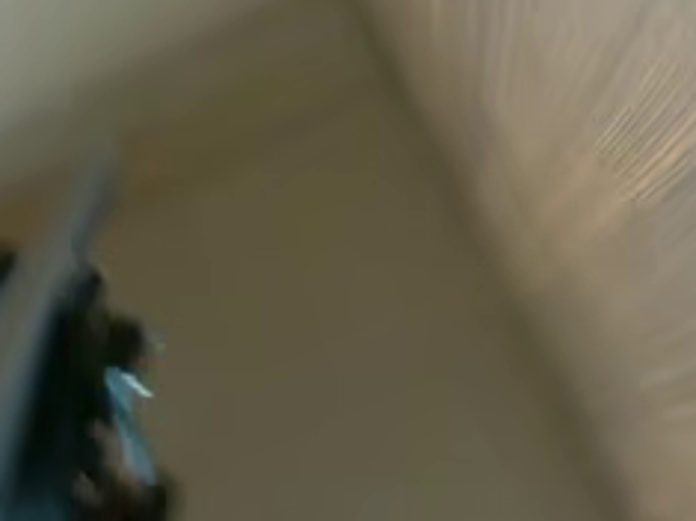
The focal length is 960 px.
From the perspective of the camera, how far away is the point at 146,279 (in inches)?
35.10

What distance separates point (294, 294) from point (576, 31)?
522 millimetres

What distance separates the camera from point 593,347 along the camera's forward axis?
0.66 m

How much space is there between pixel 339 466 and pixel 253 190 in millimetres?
262

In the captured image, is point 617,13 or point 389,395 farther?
point 389,395

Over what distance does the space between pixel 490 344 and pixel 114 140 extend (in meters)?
0.40

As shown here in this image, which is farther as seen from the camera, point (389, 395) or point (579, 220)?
point (389, 395)

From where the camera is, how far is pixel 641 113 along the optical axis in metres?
0.36

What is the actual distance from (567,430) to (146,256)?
1.349 ft

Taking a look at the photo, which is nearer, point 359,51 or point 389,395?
point 389,395

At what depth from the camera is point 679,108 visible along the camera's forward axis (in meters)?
0.33

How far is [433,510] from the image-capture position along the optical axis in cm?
83.1

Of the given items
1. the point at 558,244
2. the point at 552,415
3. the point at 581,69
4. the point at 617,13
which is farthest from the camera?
the point at 552,415

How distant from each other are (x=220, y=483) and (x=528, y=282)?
0.32m

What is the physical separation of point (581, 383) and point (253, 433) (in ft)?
0.94

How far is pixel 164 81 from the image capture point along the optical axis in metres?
0.93

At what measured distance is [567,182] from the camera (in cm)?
51.7

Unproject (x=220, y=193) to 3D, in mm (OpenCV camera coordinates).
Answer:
(-114, -61, 903)

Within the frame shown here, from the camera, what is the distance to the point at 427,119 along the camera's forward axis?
0.83m

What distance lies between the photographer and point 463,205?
0.87 meters

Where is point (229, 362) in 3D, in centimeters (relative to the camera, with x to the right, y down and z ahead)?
(-10.2, 9.0, 86.7)

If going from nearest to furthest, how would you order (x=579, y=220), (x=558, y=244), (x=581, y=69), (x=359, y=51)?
(x=581, y=69), (x=579, y=220), (x=558, y=244), (x=359, y=51)

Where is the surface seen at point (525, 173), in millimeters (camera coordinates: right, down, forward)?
(113, -55, 596)
